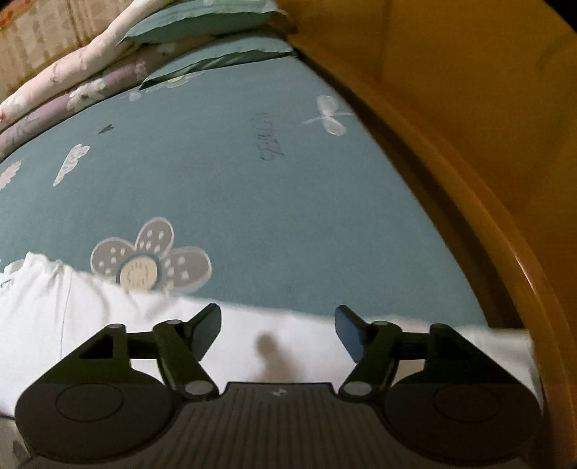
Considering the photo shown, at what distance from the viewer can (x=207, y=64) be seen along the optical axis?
0.601 m

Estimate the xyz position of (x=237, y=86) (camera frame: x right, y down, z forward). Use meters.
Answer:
(-0.098, -0.348, 0.503)

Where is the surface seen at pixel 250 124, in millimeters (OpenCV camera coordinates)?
(-51, -196, 395)

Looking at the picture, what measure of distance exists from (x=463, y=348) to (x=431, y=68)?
0.932 ft

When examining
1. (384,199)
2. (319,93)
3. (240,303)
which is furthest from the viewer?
(319,93)

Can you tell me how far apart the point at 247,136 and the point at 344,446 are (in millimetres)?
395

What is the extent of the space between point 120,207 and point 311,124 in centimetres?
30.2

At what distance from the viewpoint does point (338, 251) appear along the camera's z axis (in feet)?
0.816

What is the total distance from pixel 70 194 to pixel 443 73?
0.550 meters

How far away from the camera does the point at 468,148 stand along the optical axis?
0.197 metres

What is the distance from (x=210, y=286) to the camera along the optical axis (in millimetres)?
236

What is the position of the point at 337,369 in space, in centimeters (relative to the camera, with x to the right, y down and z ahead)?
(4.0, 9.1, 18.4)

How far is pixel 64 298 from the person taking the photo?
23.0 centimetres

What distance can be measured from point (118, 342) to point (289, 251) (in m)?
0.190

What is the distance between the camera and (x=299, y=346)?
0.195m

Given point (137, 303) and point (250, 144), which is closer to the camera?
point (137, 303)

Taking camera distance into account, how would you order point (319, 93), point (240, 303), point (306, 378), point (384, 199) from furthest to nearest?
point (319, 93) → point (384, 199) → point (240, 303) → point (306, 378)

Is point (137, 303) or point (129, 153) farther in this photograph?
point (129, 153)

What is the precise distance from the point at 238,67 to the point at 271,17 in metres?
0.197

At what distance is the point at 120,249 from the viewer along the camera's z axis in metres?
0.268

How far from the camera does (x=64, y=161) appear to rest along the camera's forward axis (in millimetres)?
417

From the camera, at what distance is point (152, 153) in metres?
0.374

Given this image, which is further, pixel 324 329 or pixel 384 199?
pixel 384 199
